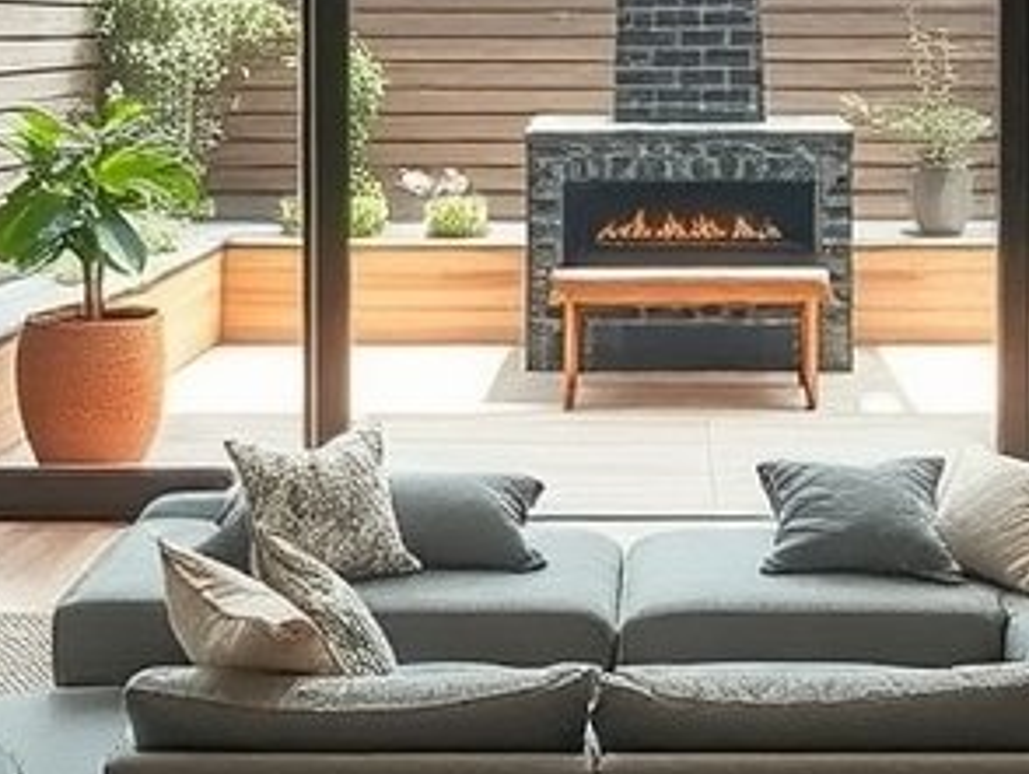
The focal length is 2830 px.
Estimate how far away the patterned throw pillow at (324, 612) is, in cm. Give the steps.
Edge pixels: (259, 526), (383, 678)
Physical size ≈ 32.7 cm
Size in pixels = √((383 - 259)² + (678 - 526)²) = 196 px
Depth = focal length · physical size / size in pixels = 2830 · 32.7 / 196 = 472.1 cm
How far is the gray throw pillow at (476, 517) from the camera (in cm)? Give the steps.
Edge pixels: (390, 497), (541, 497)
Physical size ≈ 32.4 cm
Size in pixels = 541 - 390 = 151 px
Depth = focal length · physical size / size in pixels = 2830 · 32.4 / 151 = 607.2 cm
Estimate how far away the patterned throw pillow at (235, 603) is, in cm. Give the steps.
Edge pixels: (163, 591), (333, 667)
Physical size ≈ 28.4 cm
Size in pixels = √((333 - 163)² + (667 - 591)²) = 186 px
Depth = focal length · physical size / size in pixels = 2830 · 28.4 / 186 = 432.1 cm
